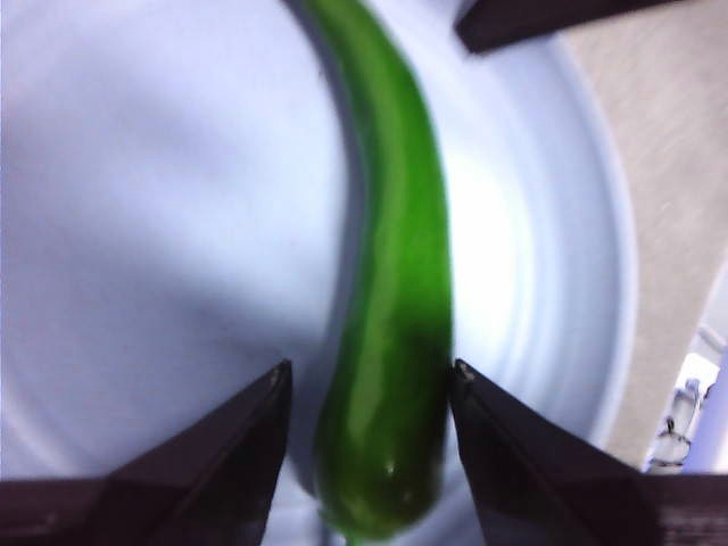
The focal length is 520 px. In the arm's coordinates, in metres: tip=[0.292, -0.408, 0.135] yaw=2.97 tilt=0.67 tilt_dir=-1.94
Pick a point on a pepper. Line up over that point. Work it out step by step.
Pepper: at (393, 330)
Spot straight below the gripper: (368, 380)
Gap right in the image ≈ 0.007 m
Gap up in the image ≈ 0.013 m
Image right, in the arm's axes = (cos(yaw), sin(yaw)) = (cos(2.97), sin(2.97)) = (-0.985, 0.171)
Image up, in the arm's axes = (-sin(yaw), cos(yaw)) = (-0.171, -0.985)
Move = gap right · image right + gap up · image up = 0.007 · (-0.985, 0.171) + 0.013 · (-0.171, -0.985) = (-0.009, -0.012) m
New position = tip + move = (0.292, -0.408) + (-0.009, -0.012) = (0.283, -0.420) m
Distance to move = √((-0.009)² + (-0.012)²) = 0.015 m
Already lined up (within 0.02 m)? 0.015 < 0.02, so yes
